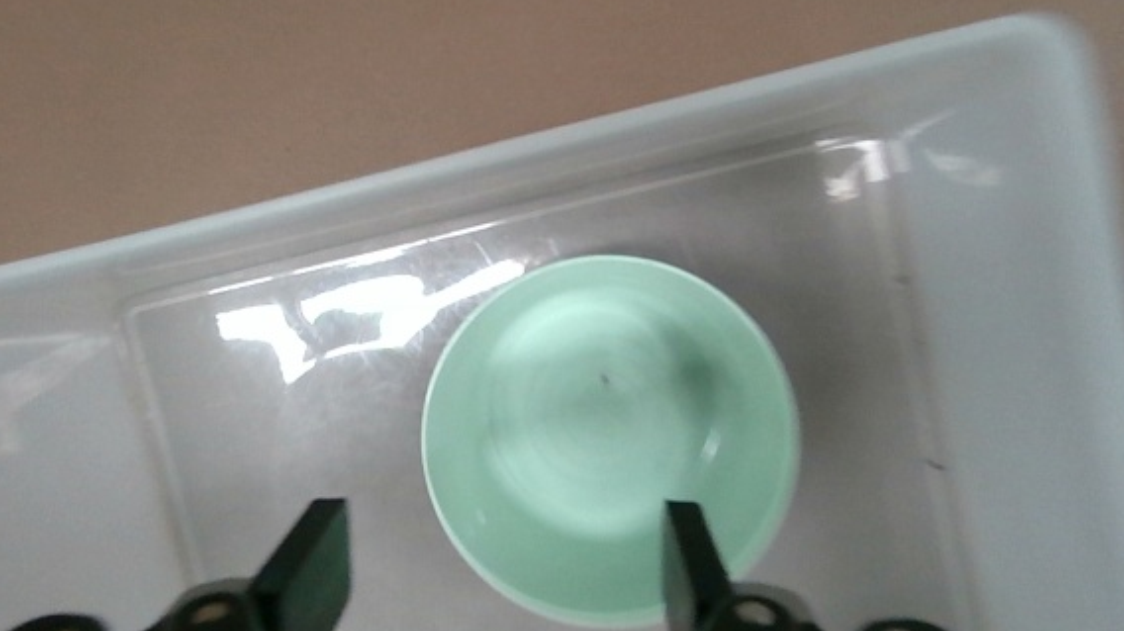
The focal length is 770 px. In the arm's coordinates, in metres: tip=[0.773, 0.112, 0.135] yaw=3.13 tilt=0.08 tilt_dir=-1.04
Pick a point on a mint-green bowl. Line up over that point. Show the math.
Mint-green bowl: pixel (606, 390)
Where the gripper would land: (540, 431)
Gap right in the picture ≈ 0.025 m
Gap up in the picture ≈ 0.015 m
Picture right, in the arm's axes = (cos(yaw), sin(yaw)) = (cos(3.13), sin(3.13)) = (-1.000, 0.012)
Picture up, in the arm's axes = (-sin(yaw), cos(yaw)) = (-0.012, -1.000)
Move = gap right · picture right + gap up · picture up = 0.025 · (-1.000, 0.012) + 0.015 · (-0.012, -1.000) = (-0.025, -0.015) m
Target = tip + move = (0.773, 0.112) + (-0.025, -0.015) = (0.748, 0.097) m
Distance to move = √((-0.025)² + (-0.015)²) = 0.029 m
Lined up already (within 0.02 m)? 0.029 ≥ 0.02, so no
